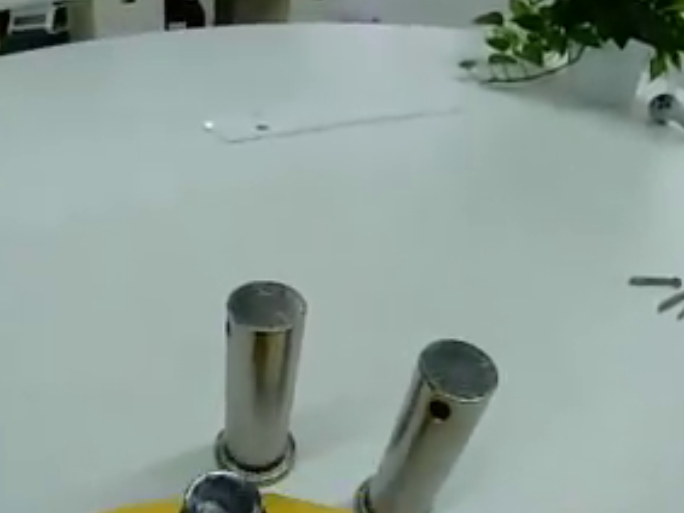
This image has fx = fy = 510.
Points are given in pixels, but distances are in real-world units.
the spot at pixel (x=499, y=313) ↔ the spot at pixel (x=122, y=255) distance - 0.19 m
the spot at pixel (x=346, y=502) ↔ the spot at pixel (x=117, y=264) distance - 0.16 m
the spot at pixel (x=349, y=49) ↔ the spot at pixel (x=627, y=262) distance - 0.62 m
the spot at pixel (x=349, y=49) distance from lens - 0.80 m
